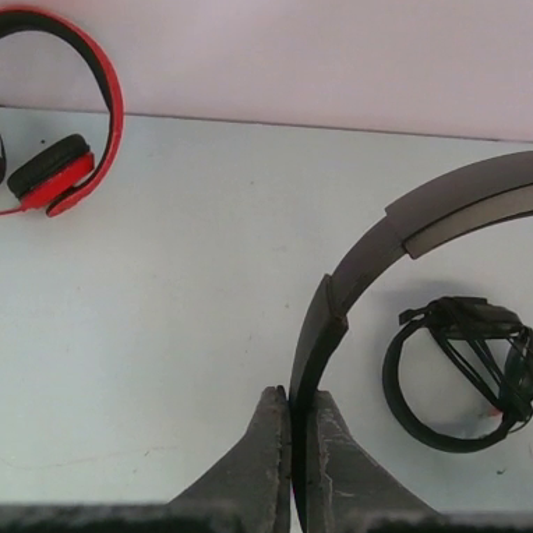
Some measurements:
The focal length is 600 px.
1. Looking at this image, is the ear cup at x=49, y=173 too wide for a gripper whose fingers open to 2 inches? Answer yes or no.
no
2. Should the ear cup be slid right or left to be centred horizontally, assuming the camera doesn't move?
right
